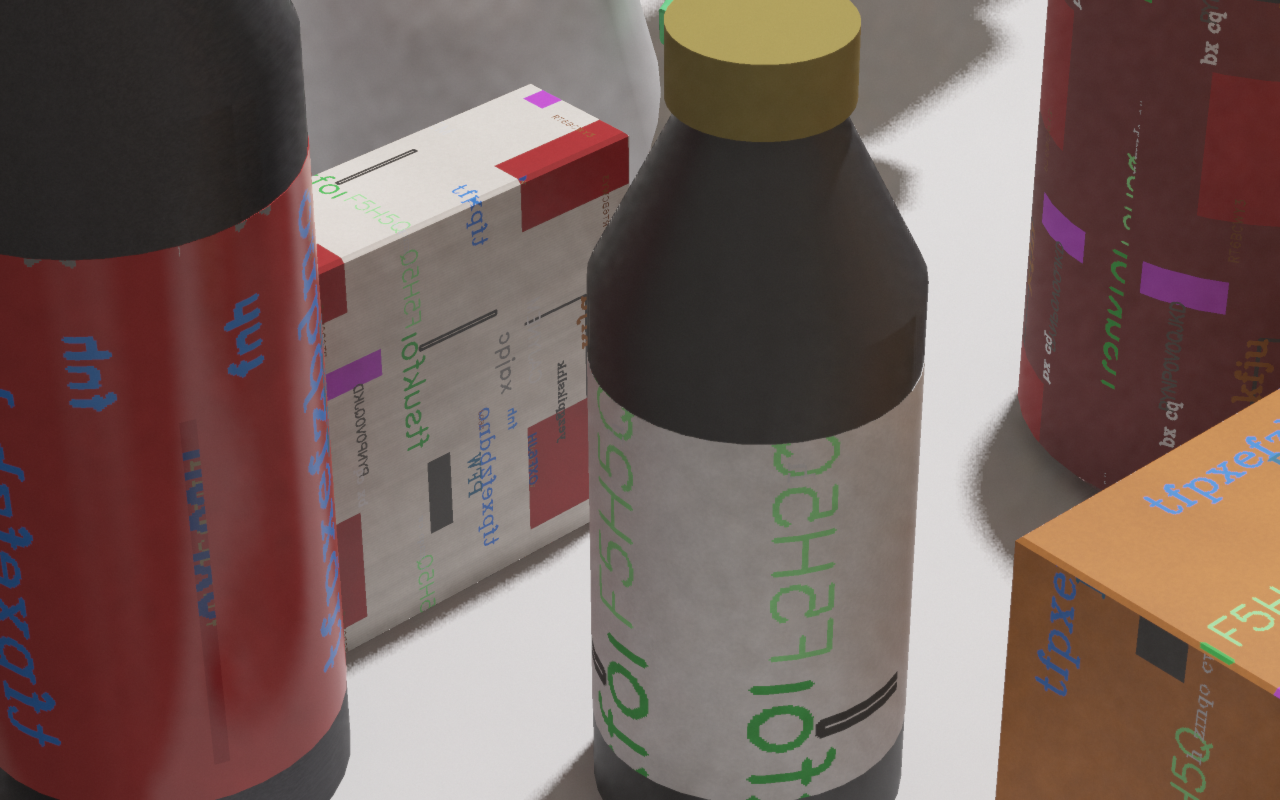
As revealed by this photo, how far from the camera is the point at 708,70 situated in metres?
0.463

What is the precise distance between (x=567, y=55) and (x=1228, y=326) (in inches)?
5.63

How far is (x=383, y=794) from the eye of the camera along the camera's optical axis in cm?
54.7

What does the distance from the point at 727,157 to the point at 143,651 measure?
4.95 inches

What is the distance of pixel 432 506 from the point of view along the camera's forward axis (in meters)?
0.579

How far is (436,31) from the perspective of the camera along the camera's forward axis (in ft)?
1.959

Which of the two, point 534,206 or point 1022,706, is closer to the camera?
point 1022,706

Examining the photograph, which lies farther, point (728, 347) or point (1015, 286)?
point (1015, 286)

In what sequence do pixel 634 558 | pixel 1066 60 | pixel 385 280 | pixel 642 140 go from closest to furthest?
1. pixel 634 558
2. pixel 385 280
3. pixel 1066 60
4. pixel 642 140

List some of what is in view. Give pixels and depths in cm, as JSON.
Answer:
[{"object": "bottle", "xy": [754, 427], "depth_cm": 48.0}]

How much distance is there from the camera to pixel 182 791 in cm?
52.0

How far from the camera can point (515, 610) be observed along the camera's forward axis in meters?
0.591

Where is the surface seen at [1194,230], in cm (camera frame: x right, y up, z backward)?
(10.2, 3.1, -57.2)

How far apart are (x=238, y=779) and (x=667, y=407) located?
104 mm

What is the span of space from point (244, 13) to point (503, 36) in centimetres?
14.4

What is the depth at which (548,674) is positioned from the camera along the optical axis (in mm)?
575

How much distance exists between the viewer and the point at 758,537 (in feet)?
1.613

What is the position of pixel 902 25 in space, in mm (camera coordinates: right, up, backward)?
(67, 96, -796)
